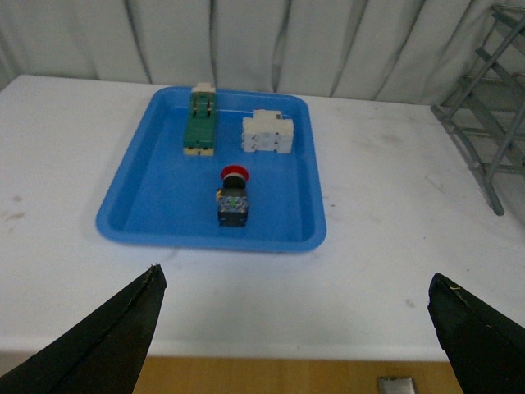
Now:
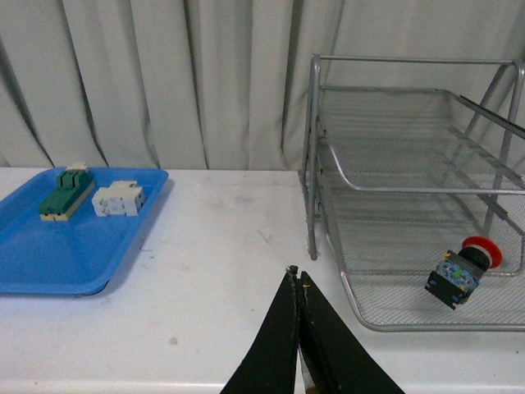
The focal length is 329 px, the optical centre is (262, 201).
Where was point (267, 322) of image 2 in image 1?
on the gripper
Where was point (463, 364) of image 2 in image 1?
hidden
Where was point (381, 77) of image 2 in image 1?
out of view
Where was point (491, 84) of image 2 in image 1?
out of view
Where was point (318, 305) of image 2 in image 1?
on the gripper
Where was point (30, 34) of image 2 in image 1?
out of view
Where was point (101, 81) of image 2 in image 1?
out of view
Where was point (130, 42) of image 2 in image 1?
out of view
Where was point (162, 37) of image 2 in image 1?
out of view
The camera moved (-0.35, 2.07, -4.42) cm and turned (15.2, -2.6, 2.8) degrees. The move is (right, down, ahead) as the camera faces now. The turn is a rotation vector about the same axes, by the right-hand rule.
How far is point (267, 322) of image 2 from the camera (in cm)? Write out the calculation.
In image 1: it moves with the camera, so can't triangulate
Estimated depth: about 7.5 cm
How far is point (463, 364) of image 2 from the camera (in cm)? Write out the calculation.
In image 1: hidden, so can't triangulate
Estimated depth: about 34.9 cm
